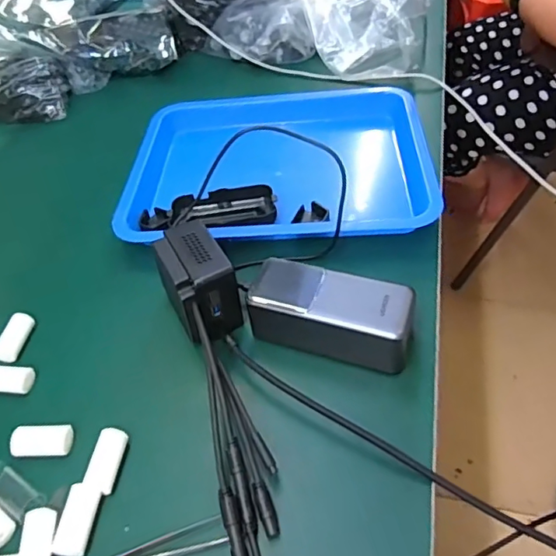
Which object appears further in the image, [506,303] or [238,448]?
[506,303]

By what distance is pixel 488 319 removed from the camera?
1353 millimetres

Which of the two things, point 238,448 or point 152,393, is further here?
point 152,393

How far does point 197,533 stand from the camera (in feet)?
1.249

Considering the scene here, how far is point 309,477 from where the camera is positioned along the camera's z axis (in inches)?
15.86

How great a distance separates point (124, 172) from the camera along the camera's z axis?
24.52 inches

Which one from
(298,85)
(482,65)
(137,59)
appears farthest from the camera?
(482,65)

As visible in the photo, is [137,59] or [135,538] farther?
[137,59]

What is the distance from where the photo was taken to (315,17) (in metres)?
0.753

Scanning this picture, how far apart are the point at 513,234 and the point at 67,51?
121.3 cm

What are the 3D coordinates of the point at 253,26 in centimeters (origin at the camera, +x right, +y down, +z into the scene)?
(-3.8, -39.7, 81.7)

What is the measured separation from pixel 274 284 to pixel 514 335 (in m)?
1.027

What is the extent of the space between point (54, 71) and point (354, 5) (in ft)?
1.518

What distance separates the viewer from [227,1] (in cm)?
82.6

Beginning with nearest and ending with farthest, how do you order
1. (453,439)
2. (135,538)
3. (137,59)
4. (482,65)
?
(135,538) < (137,59) < (453,439) < (482,65)

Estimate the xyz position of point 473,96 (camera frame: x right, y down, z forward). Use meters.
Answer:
(0.411, -0.384, 1.116)

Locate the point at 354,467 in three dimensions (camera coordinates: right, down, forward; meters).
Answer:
(0.053, 0.131, 0.405)

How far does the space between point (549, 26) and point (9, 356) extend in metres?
1.035

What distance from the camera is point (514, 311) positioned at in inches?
53.84

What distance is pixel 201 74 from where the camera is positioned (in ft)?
2.640

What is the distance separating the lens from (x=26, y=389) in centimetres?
46.5

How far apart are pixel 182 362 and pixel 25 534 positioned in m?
0.158

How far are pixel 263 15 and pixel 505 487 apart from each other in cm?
98.0
